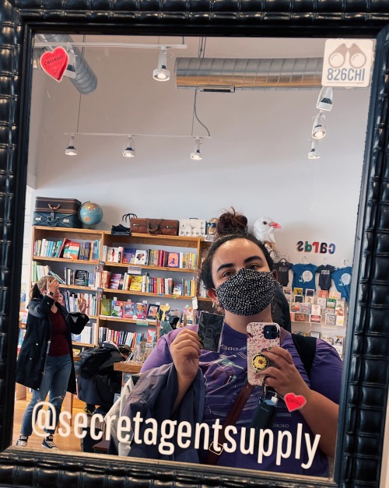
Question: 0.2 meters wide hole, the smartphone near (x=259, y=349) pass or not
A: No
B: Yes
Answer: B: Yes

